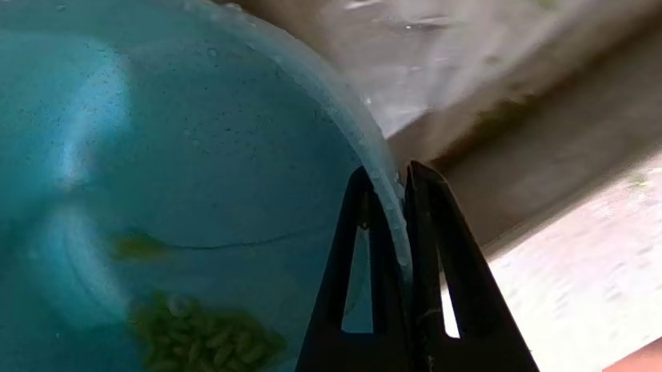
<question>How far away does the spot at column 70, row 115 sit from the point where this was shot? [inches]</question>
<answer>5.6 in.</answer>
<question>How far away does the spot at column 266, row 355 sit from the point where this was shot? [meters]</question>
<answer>0.157 m.</answer>
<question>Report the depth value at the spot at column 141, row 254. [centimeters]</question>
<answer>16.1 cm.</answer>
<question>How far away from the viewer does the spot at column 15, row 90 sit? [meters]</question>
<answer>0.129 m.</answer>
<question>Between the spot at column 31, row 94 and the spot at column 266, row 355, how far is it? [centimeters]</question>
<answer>9.6 cm.</answer>
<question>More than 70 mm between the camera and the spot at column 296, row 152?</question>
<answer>Yes.</answer>
